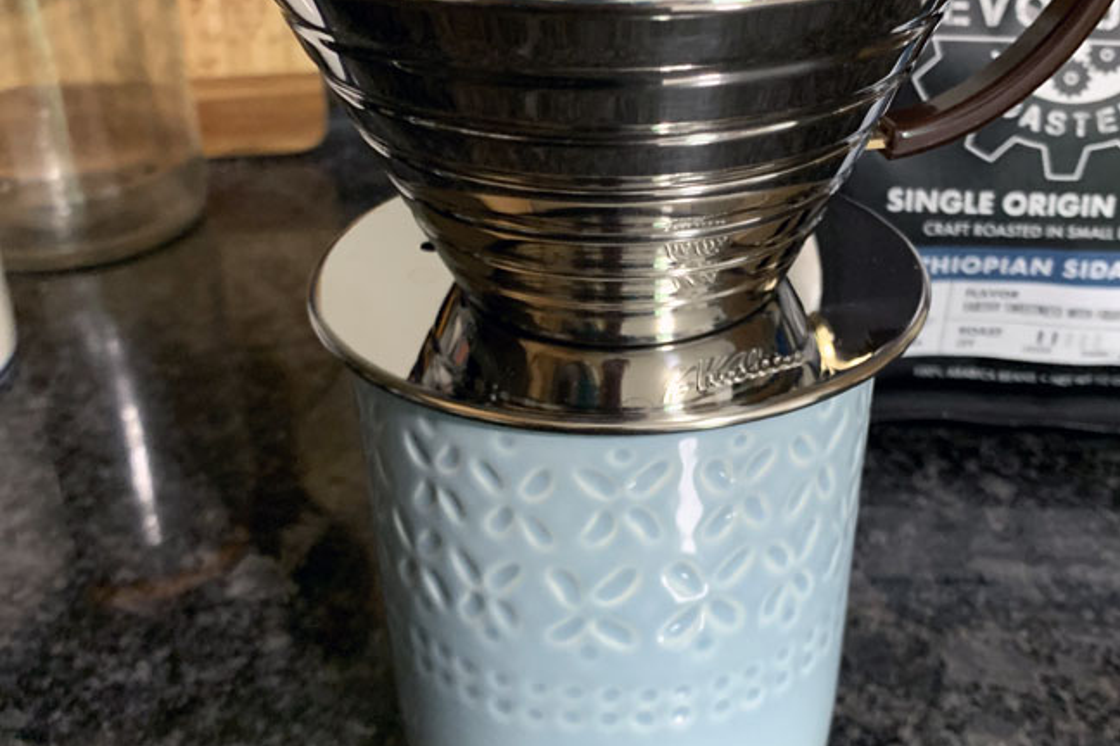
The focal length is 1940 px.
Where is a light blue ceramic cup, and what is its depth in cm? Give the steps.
Pixel: (614, 622)
Edge pixels: (386, 601), (839, 643)
Apparent size = sqrt((839 - 386)^2 + (643 - 601)^2) = 455 px
True size ≈ 7.7 cm
Depth = focal length * true size / apparent size = 1940 * 7.7 / 455 = 32.8 cm
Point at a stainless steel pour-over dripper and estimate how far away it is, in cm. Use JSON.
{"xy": [649, 145], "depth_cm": 27.3}
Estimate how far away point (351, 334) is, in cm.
32.3
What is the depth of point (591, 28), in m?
0.26
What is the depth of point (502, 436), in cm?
30.7
